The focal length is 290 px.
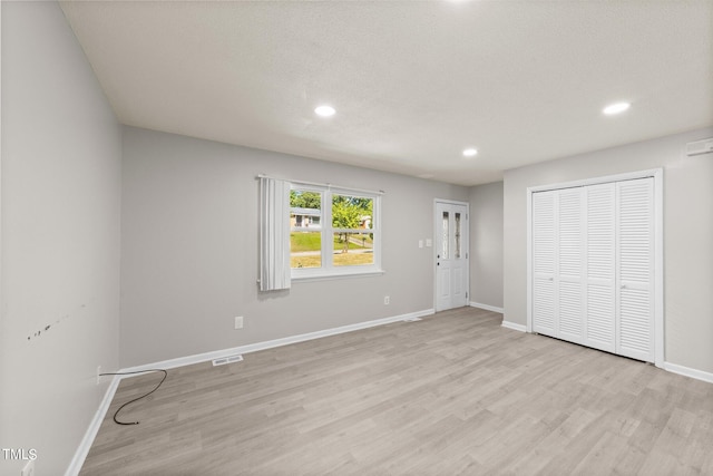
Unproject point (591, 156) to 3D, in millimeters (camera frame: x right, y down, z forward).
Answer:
(2963, -1027, 3727)

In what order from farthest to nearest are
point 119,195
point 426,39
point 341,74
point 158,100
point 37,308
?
1. point 119,195
2. point 158,100
3. point 341,74
4. point 426,39
5. point 37,308

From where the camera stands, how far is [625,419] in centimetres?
223

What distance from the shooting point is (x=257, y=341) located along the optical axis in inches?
143

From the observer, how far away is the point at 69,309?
1.65 m

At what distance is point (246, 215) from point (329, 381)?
6.94 ft

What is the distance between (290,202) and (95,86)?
2186mm

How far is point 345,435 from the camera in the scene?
81.0 inches

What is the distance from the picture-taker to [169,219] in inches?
124

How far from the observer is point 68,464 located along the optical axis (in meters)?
1.64

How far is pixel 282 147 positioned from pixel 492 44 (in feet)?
8.44

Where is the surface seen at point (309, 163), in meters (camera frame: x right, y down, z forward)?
(-0.66, -1.03, 4.09)

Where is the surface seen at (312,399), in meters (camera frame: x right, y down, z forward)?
(-0.38, 1.38, 2.52)

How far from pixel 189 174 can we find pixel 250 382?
2286mm

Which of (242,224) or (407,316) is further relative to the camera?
(407,316)

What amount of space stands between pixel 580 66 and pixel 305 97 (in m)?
1.92

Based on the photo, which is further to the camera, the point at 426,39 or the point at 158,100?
the point at 158,100

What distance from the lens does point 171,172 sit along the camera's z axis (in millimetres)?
3160

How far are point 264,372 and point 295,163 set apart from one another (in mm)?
2568

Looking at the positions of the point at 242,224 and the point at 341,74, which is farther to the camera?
the point at 242,224

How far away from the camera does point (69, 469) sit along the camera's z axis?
1644 millimetres

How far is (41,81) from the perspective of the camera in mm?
1299

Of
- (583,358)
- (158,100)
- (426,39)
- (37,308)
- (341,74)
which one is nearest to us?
(37,308)
